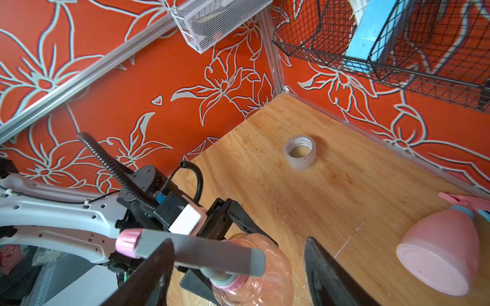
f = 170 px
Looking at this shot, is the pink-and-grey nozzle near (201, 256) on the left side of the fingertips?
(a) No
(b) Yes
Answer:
b
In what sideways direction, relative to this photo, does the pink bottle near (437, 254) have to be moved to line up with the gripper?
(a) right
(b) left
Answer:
b
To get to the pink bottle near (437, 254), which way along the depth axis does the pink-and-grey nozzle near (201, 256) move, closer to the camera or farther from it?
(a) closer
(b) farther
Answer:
b
